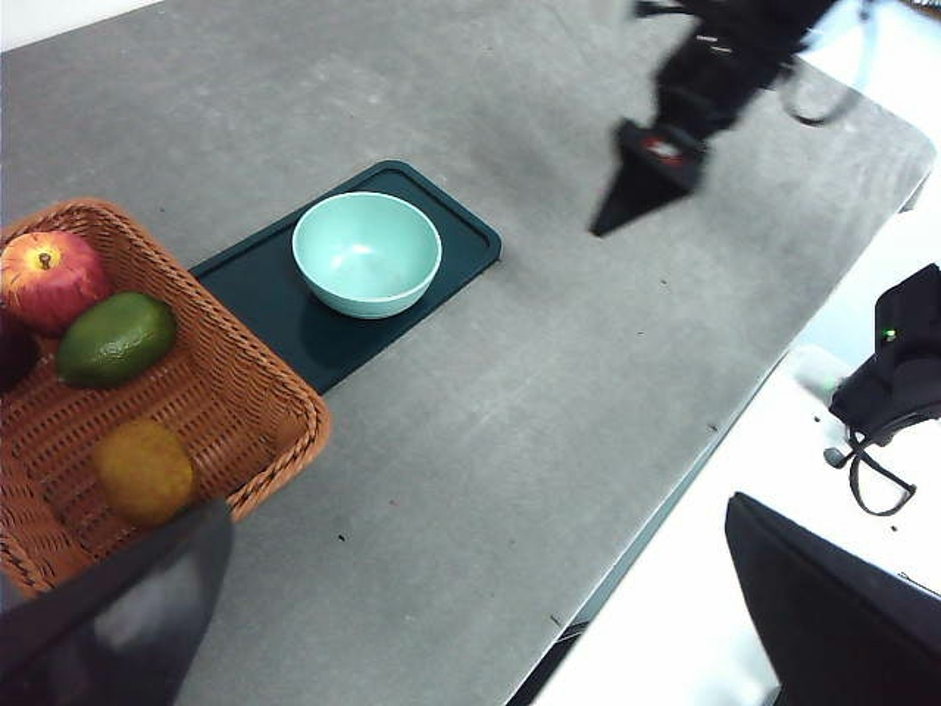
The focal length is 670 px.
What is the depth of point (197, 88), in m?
0.71
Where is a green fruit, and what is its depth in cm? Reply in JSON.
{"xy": [115, 339], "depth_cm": 46.1}
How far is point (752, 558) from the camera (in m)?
0.11
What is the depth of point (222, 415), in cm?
49.7
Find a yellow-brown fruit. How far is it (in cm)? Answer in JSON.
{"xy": [144, 471], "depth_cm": 41.6}
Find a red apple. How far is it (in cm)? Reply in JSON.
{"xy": [52, 280], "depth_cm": 45.9}
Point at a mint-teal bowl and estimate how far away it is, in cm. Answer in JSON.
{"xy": [366, 253], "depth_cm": 60.5}
